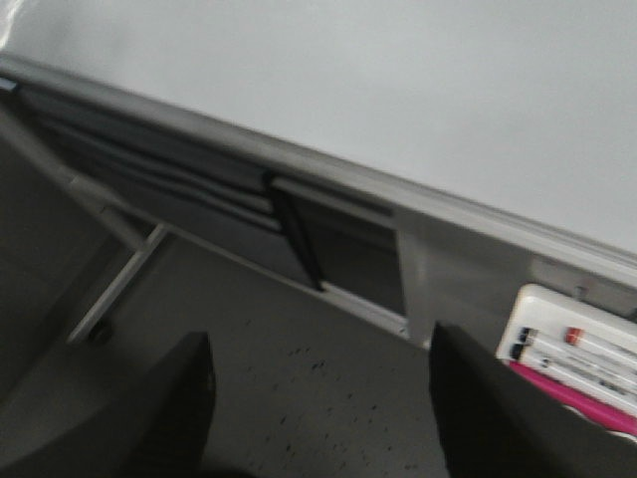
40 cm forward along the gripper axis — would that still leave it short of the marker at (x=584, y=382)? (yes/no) no
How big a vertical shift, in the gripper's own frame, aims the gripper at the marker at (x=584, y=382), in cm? 16.5 cm down
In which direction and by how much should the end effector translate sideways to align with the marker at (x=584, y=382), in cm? 19.7 cm to the right
